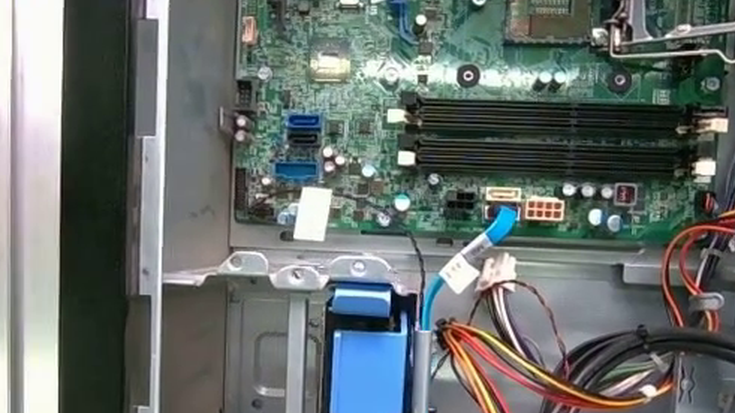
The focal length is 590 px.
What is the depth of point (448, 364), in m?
0.324
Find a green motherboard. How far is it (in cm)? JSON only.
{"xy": [428, 77], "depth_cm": 30.3}
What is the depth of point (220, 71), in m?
0.291
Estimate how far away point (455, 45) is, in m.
0.300
